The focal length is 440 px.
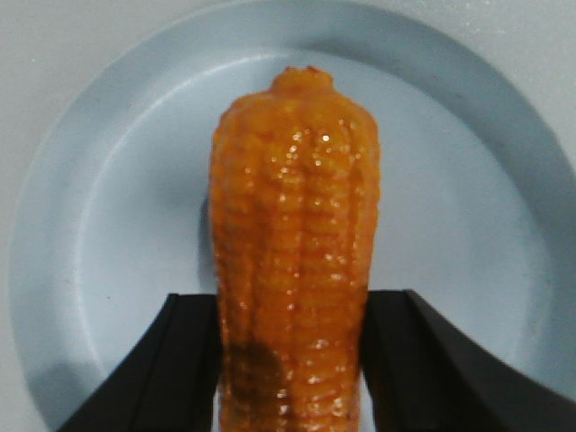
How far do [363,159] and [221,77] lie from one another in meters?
0.071

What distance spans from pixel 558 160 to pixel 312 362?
9.6 centimetres

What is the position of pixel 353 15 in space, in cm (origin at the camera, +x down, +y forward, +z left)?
(-6.2, 13.7, -2.0)

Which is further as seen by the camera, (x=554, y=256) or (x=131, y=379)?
(x=554, y=256)

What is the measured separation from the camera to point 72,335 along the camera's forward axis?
163mm

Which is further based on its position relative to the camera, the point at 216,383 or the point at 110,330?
the point at 110,330

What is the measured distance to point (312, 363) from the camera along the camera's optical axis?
0.104m

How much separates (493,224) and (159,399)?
0.122 m

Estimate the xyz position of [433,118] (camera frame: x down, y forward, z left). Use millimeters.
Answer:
(-33, 150, -49)

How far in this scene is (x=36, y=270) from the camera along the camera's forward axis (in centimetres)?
15.4

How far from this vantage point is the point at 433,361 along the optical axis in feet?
0.294

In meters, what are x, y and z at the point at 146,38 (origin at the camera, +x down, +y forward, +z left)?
(-0.055, 0.137, 0.044)

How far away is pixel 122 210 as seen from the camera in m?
0.159

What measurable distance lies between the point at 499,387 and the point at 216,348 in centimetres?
5.9

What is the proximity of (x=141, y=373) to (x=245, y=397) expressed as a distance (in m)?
0.031

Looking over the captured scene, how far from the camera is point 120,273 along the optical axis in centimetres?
16.2

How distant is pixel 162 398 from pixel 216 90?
0.104 m

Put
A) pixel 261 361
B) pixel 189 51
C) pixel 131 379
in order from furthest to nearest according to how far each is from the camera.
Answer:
pixel 189 51, pixel 261 361, pixel 131 379

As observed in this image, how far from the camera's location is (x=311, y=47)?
0.148 meters

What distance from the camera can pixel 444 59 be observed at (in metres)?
0.137

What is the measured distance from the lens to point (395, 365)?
0.293ft

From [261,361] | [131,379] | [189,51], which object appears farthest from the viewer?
[189,51]

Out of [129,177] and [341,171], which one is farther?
[129,177]
